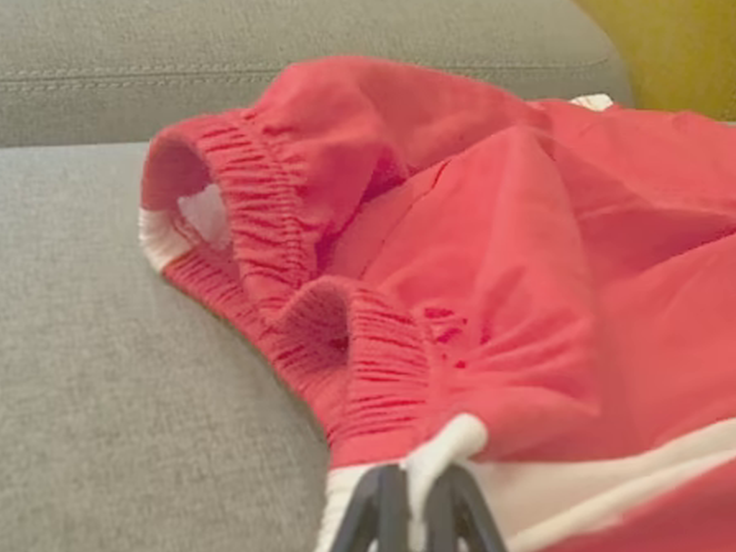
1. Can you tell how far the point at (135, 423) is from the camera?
19.0 centimetres.
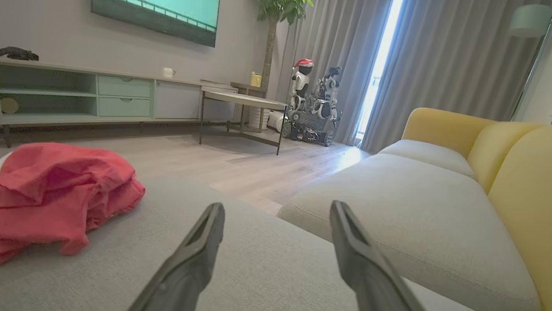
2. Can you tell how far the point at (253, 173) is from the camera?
186.3 centimetres.
